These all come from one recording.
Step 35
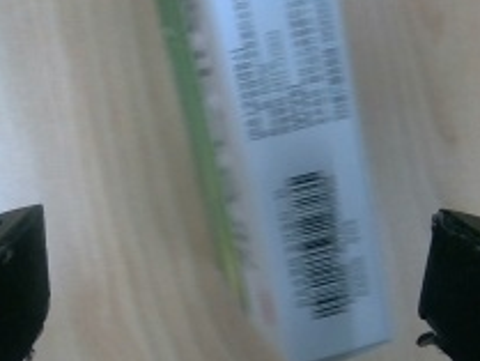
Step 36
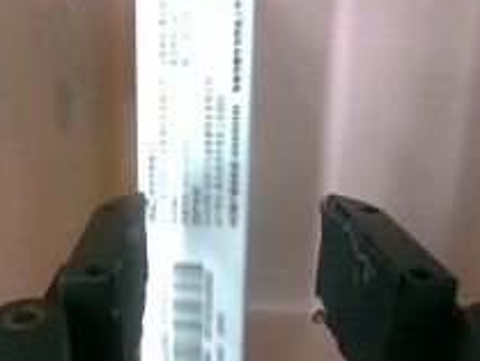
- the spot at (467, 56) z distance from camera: 212mm
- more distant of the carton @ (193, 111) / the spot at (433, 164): the spot at (433, 164)
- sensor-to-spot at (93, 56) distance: 191mm
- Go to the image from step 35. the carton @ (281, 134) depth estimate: 118mm
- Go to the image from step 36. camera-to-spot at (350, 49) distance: 213mm
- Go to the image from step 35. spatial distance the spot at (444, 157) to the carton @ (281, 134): 142mm
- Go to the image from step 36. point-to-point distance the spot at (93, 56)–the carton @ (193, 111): 86mm
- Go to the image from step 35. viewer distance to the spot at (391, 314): 238mm
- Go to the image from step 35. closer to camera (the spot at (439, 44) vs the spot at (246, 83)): the spot at (246, 83)
